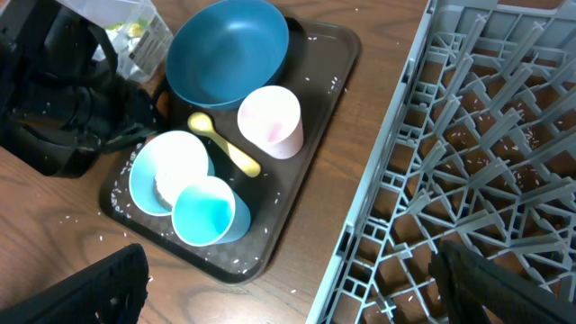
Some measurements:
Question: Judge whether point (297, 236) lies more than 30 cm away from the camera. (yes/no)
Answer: yes

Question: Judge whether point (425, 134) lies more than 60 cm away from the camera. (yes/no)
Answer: no

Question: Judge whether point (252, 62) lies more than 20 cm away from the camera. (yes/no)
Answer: yes

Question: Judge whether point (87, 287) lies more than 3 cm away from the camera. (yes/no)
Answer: yes

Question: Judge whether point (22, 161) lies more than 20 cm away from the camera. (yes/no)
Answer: yes

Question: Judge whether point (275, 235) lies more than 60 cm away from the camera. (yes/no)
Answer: no

